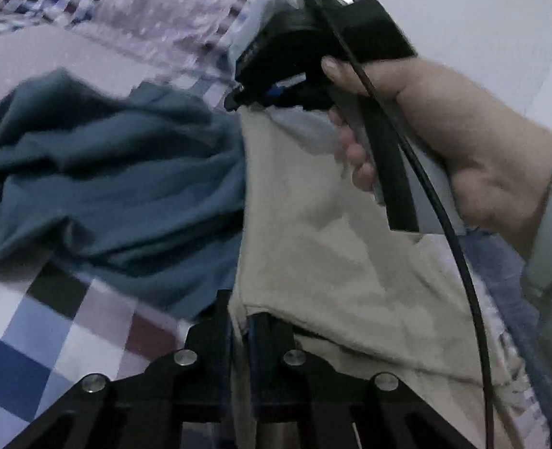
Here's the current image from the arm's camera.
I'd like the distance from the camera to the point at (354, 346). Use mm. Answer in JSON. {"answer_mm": 182}
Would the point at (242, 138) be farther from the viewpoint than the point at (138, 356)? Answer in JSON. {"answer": true}
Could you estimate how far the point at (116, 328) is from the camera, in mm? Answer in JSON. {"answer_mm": 107}
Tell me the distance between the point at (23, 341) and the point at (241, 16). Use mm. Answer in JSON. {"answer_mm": 558}
